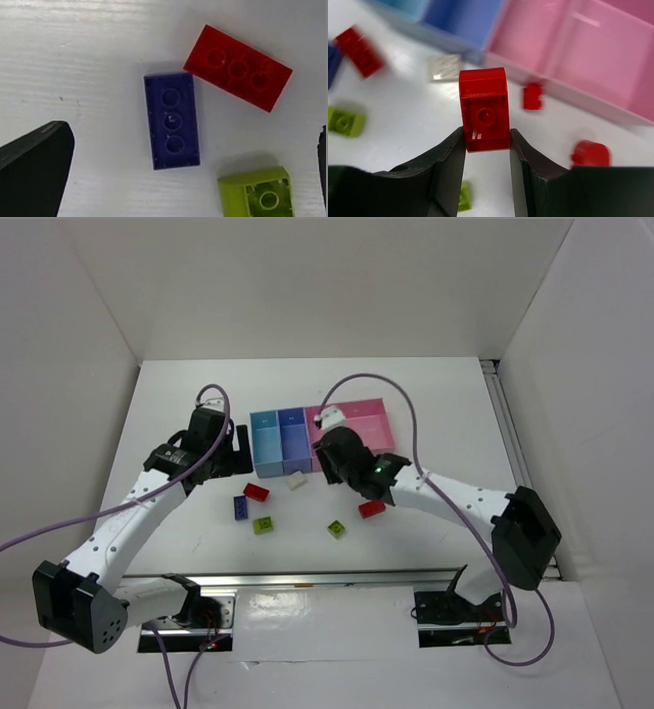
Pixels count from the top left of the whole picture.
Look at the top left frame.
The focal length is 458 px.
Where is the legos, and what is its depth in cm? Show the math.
Position in the image: (237, 67)
Edge pixels: (194, 46), (282, 91)
Size in pixels = sqrt((282 - 194)^2 + (91 - 46)^2) = 99 px
Real size: about 6.3 cm
Depth = focal length * real size / size in pixels = 458 * 6.3 / 99 = 29.1 cm
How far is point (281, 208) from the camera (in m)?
0.308
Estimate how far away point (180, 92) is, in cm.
29.9
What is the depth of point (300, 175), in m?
0.326
